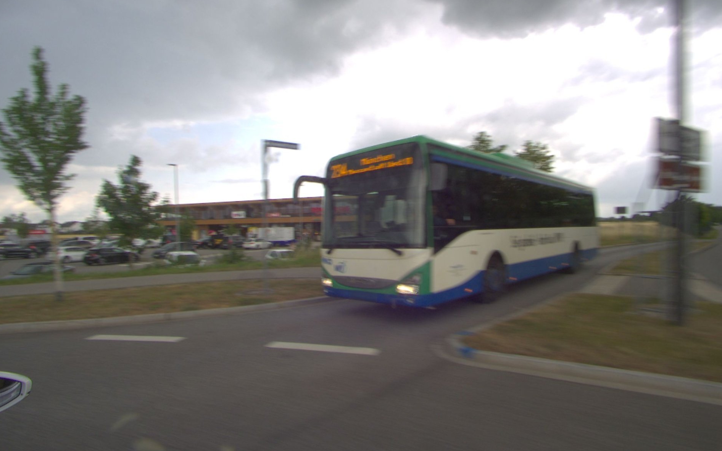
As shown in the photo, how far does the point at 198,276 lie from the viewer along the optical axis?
12.7 meters

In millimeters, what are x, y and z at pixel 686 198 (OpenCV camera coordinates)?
(4444, -348, 5095)

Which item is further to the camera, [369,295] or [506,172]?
[506,172]

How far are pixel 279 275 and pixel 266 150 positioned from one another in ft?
16.6

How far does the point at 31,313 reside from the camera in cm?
723

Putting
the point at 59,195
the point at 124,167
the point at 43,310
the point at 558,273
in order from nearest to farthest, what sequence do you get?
1. the point at 43,310
2. the point at 59,195
3. the point at 558,273
4. the point at 124,167

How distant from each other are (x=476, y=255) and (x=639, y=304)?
9.04 ft

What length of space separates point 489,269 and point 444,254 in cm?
191

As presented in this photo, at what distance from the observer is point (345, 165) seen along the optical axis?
7.30 m

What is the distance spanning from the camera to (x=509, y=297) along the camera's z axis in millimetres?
8354

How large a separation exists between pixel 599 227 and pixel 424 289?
1155 centimetres

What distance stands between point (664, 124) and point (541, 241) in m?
4.39

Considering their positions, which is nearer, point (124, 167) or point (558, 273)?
point (558, 273)

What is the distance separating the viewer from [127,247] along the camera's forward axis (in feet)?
57.2

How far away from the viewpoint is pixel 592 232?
526 inches

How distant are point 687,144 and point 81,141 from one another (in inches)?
441

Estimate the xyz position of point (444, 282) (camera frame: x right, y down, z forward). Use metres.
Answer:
(1.38, 0.91, 6.17)

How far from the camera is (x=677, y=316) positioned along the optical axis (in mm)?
5923

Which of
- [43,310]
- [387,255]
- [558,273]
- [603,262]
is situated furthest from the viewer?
[603,262]

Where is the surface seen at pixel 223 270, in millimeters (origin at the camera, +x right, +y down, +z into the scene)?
(-5459, 1714, 14863)

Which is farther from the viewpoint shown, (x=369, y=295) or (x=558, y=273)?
(x=558, y=273)

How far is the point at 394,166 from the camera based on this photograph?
21.1ft

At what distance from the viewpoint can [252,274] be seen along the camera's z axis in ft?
42.8
